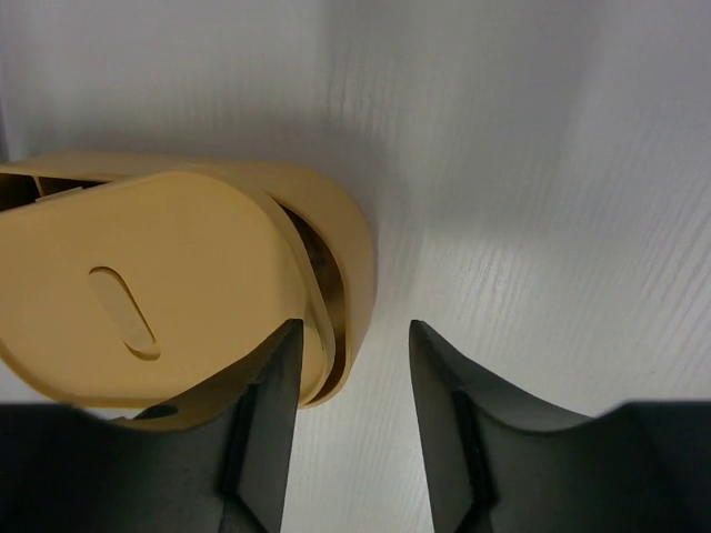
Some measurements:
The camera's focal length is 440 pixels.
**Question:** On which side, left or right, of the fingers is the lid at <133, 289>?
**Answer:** left

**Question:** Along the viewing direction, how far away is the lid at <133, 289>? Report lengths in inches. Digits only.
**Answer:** 6.9

